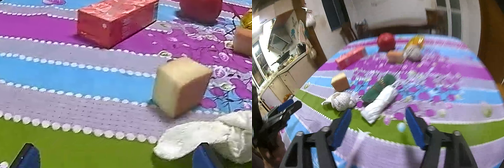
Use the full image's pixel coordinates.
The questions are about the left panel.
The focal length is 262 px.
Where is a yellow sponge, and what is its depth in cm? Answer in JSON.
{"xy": [181, 86], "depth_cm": 22.6}
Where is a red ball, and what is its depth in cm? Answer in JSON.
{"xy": [201, 0], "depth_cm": 41.6}
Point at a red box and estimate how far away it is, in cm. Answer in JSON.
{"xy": [117, 18], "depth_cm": 33.1}
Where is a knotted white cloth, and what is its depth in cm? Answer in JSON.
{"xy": [219, 135], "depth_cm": 18.9}
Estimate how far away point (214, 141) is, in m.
0.187
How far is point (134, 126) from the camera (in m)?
0.229
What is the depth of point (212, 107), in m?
0.255
